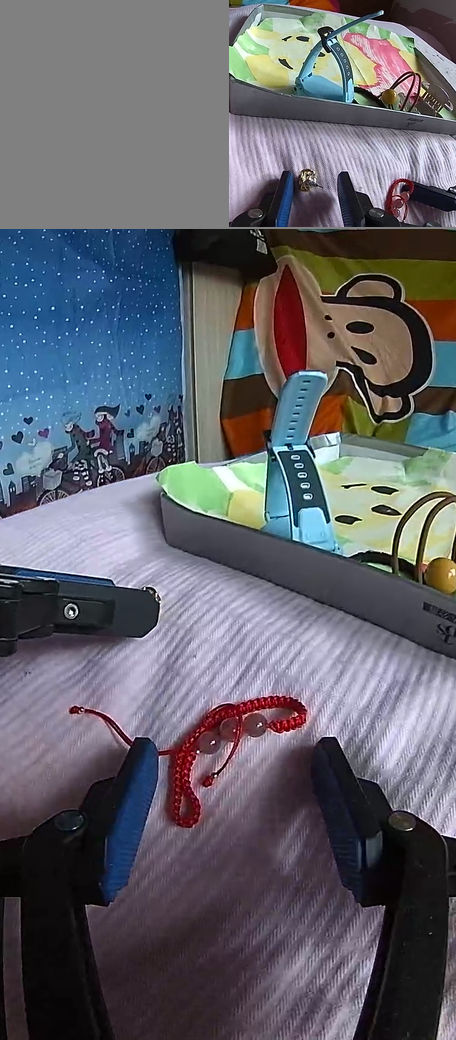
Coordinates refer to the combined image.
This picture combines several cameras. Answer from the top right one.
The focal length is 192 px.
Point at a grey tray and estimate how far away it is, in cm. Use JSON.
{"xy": [318, 111], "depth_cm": 15.7}
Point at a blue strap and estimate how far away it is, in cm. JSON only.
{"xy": [343, 65], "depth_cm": 15.3}
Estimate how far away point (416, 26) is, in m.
1.239
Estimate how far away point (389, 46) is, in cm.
34.9
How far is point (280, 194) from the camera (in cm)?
9.1
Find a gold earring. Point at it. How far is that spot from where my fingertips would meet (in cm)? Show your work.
Where the fingertips would meet: pixel (314, 179), depth ≈ 13.1 cm
Gold earring: pixel (307, 180), depth ≈ 12.1 cm
Ahead = object depth − fingertip depth = 12.1 − 13.1 = -1.0 cm
Right of the fingertips ≈ -0.5 cm
Down from the fingertips ≈ -0.2 cm
Straight-line distance = √(ahead² + right² + down²) = √((-1.0)² + (-0.5)² + (-0.2)²) = 1.1 cm
